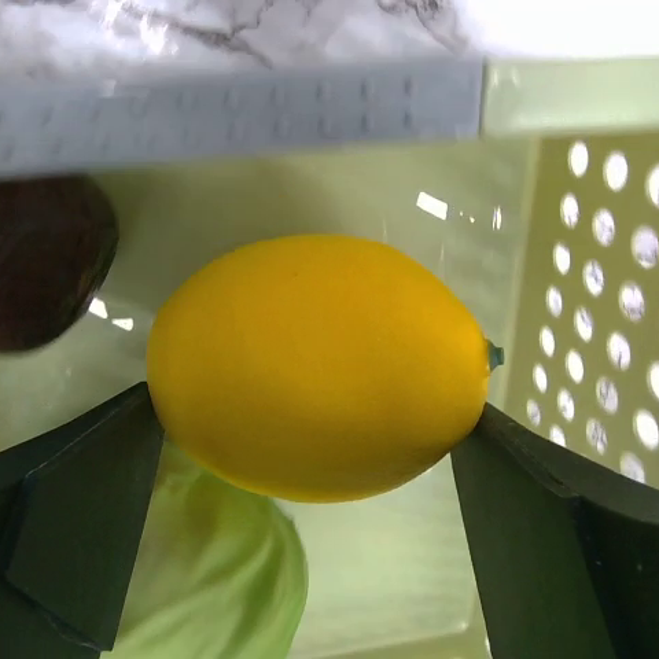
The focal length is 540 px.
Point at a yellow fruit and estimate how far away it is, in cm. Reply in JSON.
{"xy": [317, 367], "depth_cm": 11.0}
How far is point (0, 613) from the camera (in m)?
0.075
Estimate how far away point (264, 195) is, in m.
0.159
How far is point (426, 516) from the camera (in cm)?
24.4
